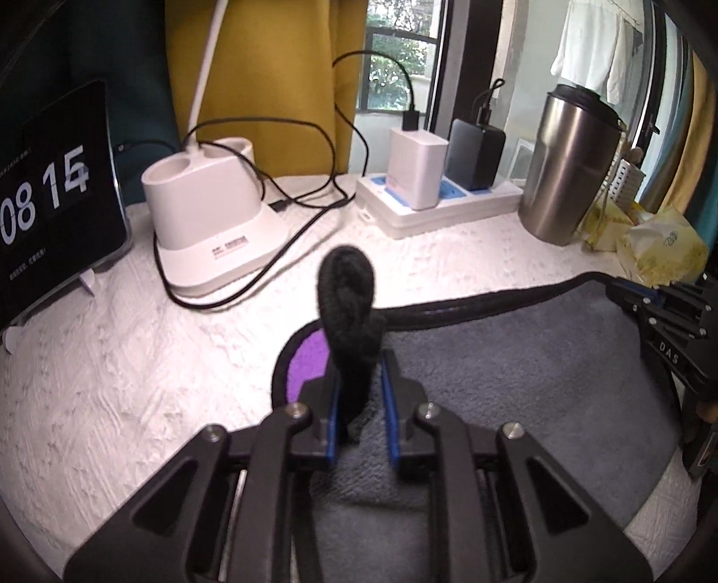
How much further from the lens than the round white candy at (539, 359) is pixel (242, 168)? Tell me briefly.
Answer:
I'd need a view that shows the round white candy, and this one doesn't.
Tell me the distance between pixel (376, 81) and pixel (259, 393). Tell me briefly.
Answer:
Around 2226 mm.
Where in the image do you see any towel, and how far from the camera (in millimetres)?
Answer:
(516, 381), 122 mm
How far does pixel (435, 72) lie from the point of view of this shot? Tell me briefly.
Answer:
320 mm or so.
